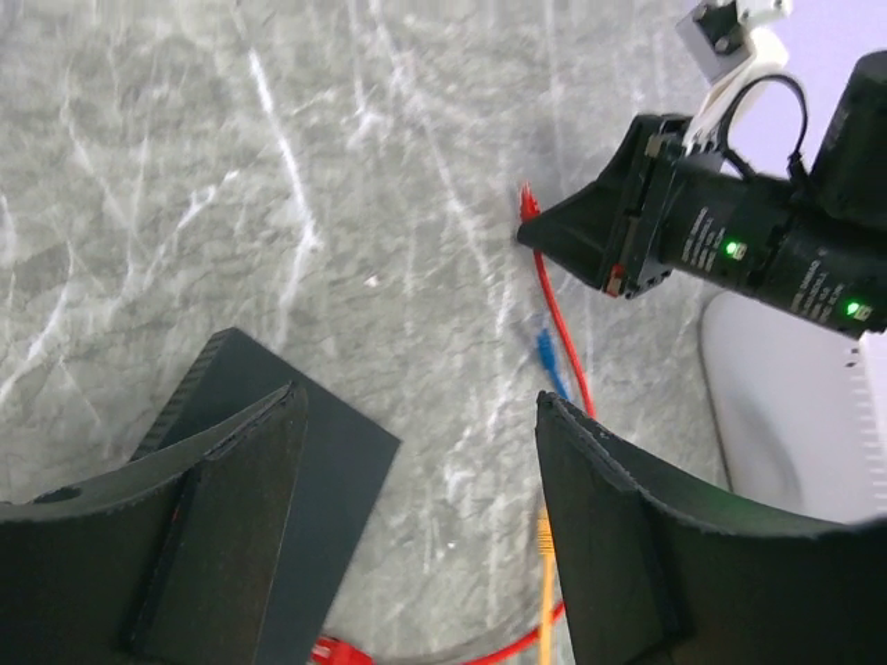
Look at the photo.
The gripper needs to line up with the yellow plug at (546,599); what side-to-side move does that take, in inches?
right: 3.0 inches
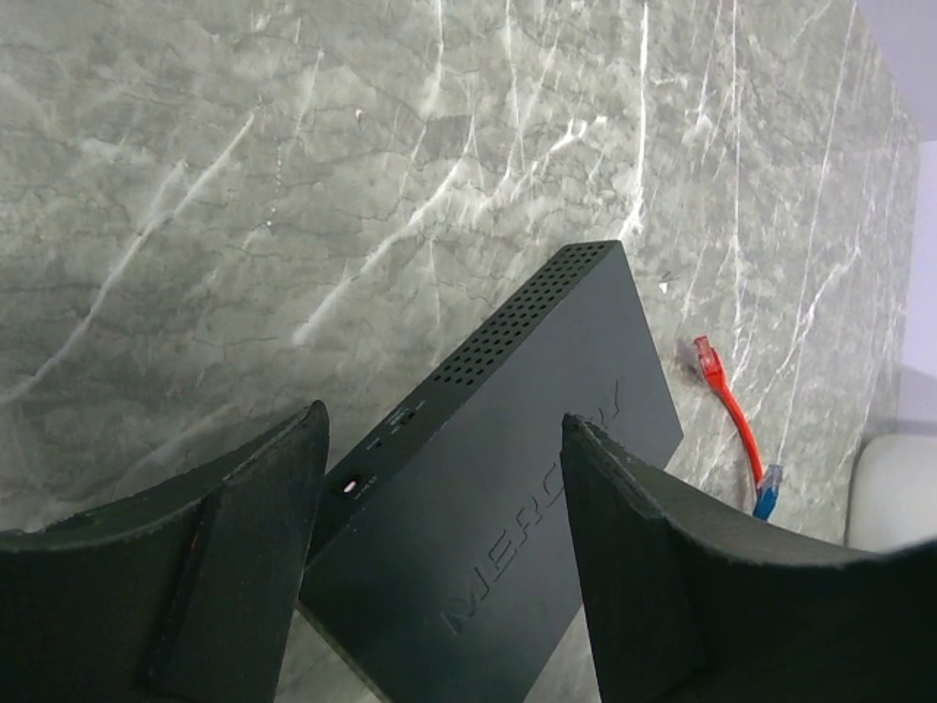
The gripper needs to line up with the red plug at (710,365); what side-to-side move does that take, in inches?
right: 5.4 inches
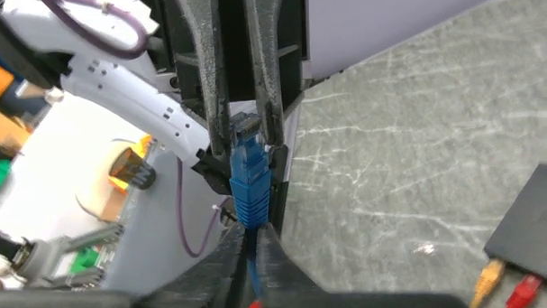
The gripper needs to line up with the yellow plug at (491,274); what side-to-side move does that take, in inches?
right: 8.0 inches
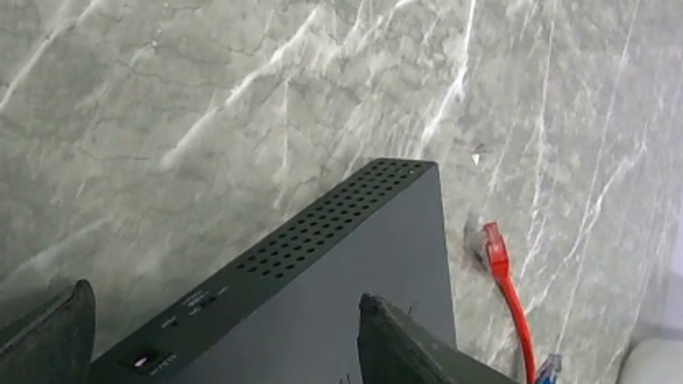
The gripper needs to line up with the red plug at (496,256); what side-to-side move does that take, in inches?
right: 4.8 inches
